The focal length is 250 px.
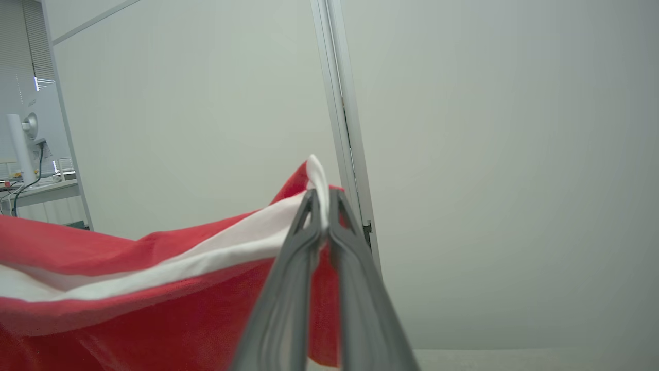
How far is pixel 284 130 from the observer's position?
69.1cm

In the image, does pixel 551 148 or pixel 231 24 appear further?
pixel 231 24

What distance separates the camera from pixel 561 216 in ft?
1.73

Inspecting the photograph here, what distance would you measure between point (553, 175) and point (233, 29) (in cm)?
87.6

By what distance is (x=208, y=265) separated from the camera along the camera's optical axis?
106 millimetres

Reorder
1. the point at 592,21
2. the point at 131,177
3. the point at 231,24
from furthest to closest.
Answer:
the point at 131,177
the point at 231,24
the point at 592,21

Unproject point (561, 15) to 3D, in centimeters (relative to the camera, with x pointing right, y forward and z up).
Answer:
(48.0, 48.7, 34.4)

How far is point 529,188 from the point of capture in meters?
0.54

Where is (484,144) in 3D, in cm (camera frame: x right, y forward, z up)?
(35.2, 56.0, 8.7)

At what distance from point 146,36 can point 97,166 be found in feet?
1.69

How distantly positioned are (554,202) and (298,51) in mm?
696

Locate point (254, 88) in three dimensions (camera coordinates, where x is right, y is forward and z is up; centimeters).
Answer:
(-20.7, 70.2, 26.5)

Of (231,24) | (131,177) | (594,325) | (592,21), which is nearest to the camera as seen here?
(592,21)

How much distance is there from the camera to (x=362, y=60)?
61.6cm

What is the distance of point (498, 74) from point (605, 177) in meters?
0.31

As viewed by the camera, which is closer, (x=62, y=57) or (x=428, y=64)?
(x=428, y=64)

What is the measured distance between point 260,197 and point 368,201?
12.35 inches

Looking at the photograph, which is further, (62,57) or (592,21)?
(62,57)

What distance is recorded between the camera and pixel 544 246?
1.787 ft

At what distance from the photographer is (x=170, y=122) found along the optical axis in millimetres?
798

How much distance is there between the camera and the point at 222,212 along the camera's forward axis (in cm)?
77.5

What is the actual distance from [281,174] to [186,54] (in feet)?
1.57

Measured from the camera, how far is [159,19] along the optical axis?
2.523ft
